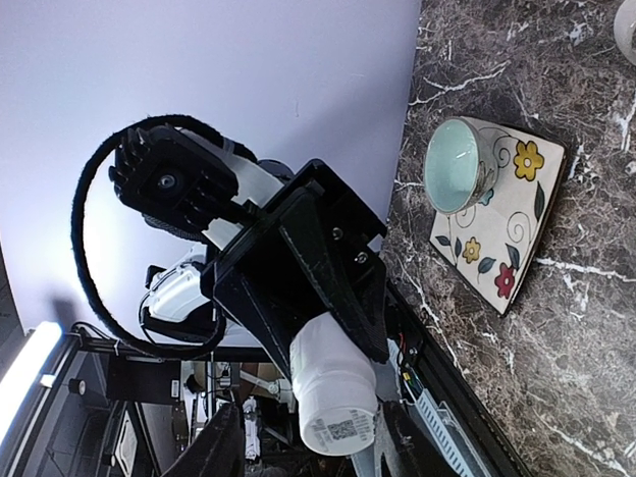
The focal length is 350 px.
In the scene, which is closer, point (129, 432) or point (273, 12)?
point (273, 12)

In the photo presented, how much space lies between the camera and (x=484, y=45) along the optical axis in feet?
1.348

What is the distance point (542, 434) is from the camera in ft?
0.932

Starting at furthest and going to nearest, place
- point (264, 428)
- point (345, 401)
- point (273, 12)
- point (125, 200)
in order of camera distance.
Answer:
point (264, 428) > point (273, 12) > point (125, 200) > point (345, 401)

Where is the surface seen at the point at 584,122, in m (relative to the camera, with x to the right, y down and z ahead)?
(0.268, -0.116, 0.268)

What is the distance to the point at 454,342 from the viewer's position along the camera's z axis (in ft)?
1.554

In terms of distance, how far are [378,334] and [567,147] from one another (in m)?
0.315

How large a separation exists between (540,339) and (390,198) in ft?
1.643

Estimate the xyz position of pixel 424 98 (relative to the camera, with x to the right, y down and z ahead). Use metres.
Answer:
(0.196, -0.256, 0.585)

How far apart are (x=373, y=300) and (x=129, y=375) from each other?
983 mm

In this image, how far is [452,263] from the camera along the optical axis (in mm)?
470

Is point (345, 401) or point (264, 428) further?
point (264, 428)

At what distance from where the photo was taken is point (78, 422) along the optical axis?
339.5 cm

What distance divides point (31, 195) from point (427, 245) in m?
0.836

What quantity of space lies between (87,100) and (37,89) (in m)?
0.134

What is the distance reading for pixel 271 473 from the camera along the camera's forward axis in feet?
7.842

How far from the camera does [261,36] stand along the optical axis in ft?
1.962

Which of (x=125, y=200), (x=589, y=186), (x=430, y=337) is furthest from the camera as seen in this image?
(x=430, y=337)

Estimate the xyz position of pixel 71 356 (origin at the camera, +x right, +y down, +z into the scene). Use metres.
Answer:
(-0.591, 0.283, 0.664)

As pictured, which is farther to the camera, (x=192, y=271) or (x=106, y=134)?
(x=106, y=134)

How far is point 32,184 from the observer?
0.590 meters

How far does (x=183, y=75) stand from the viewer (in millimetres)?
596

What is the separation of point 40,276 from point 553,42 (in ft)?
3.499
